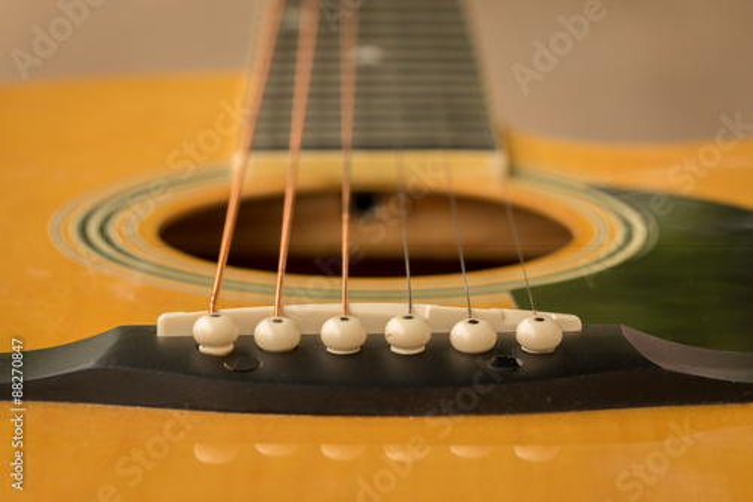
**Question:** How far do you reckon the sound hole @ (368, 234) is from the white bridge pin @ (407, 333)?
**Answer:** roughly 12.4 centimeters

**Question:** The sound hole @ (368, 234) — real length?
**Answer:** roughly 10.1 centimeters

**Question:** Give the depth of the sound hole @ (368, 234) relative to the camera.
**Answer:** roughly 37.5 centimeters

